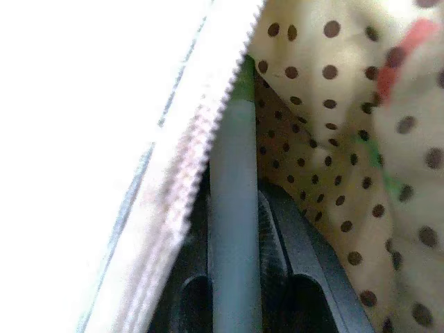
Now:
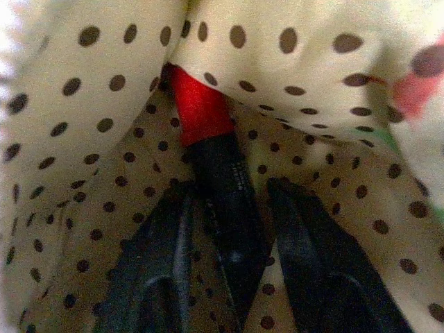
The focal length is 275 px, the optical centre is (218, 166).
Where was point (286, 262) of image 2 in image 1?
on the gripper
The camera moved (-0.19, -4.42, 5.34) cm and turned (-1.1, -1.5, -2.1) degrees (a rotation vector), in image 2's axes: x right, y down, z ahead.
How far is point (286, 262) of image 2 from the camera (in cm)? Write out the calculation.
Same point in image 1: it moves with the camera, so can't triangulate
Depth by eye ~ 8.0 cm
